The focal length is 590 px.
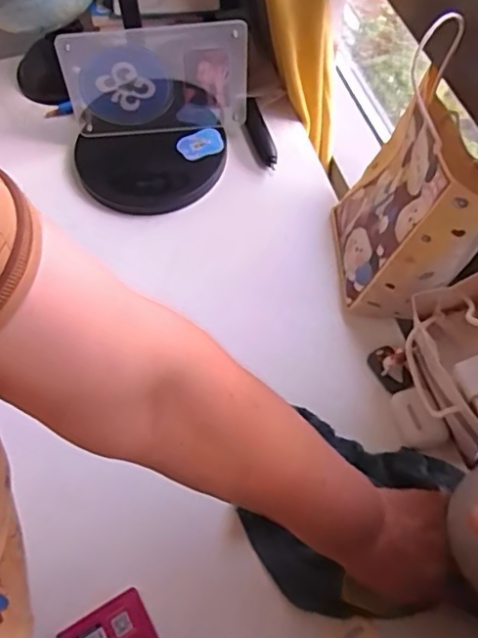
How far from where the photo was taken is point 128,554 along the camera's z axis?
60.1 cm

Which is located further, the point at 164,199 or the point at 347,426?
the point at 164,199

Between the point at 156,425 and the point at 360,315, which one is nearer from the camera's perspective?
the point at 156,425

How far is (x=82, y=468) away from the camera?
63.5 cm

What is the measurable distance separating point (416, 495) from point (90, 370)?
344 millimetres

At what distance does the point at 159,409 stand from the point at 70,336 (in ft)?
0.269

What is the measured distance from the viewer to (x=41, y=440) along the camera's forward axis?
0.642 metres

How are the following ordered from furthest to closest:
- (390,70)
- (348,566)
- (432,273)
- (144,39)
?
(390,70) > (144,39) > (432,273) > (348,566)

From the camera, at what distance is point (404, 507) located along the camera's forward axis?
52.8 centimetres

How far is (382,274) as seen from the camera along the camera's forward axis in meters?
0.602

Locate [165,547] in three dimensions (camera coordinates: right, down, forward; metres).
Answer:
(-0.073, 0.223, 0.596)

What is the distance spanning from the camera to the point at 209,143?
772mm

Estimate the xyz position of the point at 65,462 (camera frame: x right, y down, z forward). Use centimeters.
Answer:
(-18.6, 15.3, 63.7)

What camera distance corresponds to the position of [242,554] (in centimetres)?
57.6

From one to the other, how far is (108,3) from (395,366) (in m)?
0.627

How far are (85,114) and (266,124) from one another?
253 mm

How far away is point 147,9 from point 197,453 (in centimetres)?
63.3

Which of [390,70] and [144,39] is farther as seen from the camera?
[390,70]

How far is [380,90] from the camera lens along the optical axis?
103.3 cm

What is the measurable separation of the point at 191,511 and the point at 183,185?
38.2 cm

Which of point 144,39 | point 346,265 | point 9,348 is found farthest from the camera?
point 144,39

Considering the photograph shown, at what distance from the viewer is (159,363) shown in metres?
0.348

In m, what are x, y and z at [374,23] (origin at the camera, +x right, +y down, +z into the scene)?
(0.226, -0.491, 0.960)
